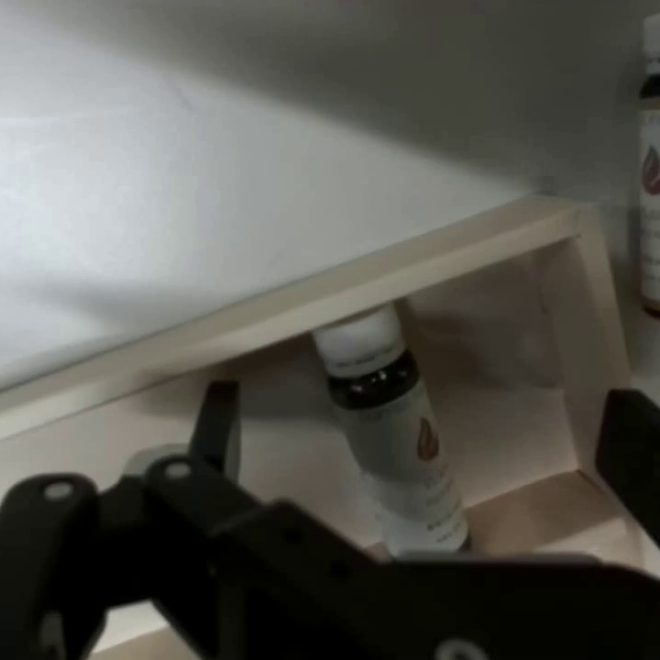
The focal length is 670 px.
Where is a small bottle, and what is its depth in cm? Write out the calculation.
Position in the image: (373, 377)
Edge pixels: (351, 451), (435, 423)
Apparent span = sqrt((435 - 351)^2 + (451 - 423)^2) = 89 px
Real span ≈ 2.3 cm
Depth = focal length * real span / apparent span = 670 * 2.3 / 89 = 17.3 cm
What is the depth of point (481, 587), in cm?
9.1
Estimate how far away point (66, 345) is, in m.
0.175
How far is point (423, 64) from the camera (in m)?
0.168
